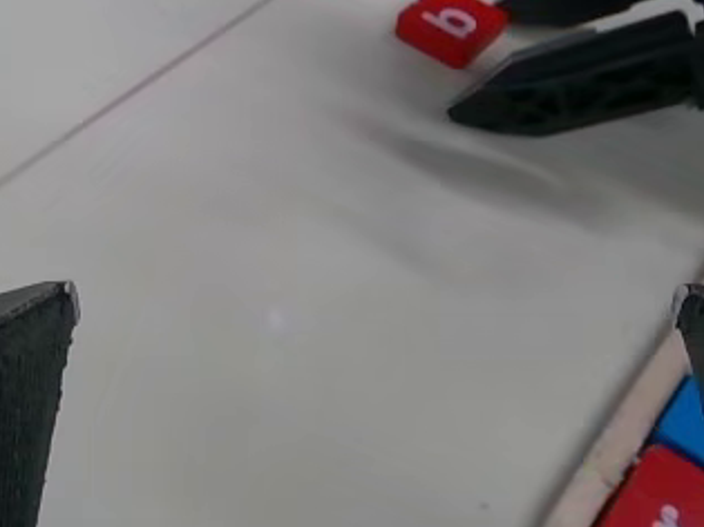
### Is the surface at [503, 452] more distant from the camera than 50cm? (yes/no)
No.

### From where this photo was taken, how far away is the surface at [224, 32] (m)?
Roughly 0.312m.

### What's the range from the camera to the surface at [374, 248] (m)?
Roughly 0.255m.

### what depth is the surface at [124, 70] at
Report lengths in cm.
Roughly 29.3cm.

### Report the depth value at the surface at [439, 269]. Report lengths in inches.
Roughly 10.0in.

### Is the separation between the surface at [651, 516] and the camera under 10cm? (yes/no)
No.

